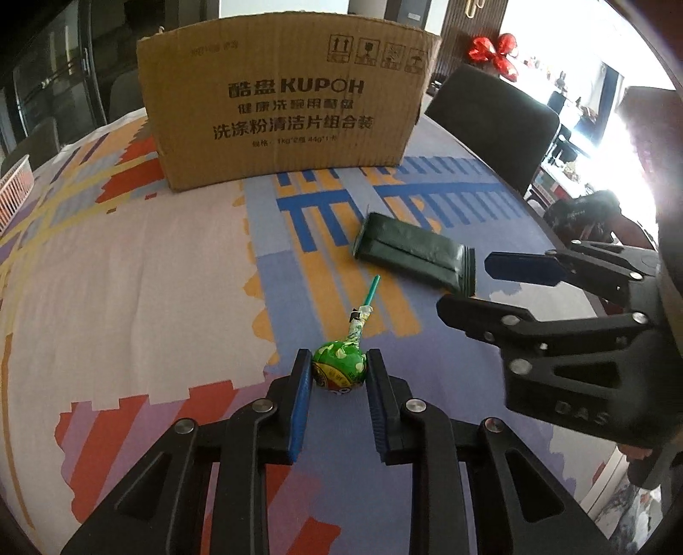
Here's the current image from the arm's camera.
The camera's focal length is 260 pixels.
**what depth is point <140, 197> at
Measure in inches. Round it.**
Somewhere near 8 in.

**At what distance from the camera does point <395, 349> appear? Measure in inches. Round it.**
The depth is 6 in.

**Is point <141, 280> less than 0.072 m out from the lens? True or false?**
false

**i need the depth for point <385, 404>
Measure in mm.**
That's 78 mm.

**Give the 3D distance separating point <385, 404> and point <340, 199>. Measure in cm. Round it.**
Close to 17 cm.

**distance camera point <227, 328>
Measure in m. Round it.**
0.14 m or so.

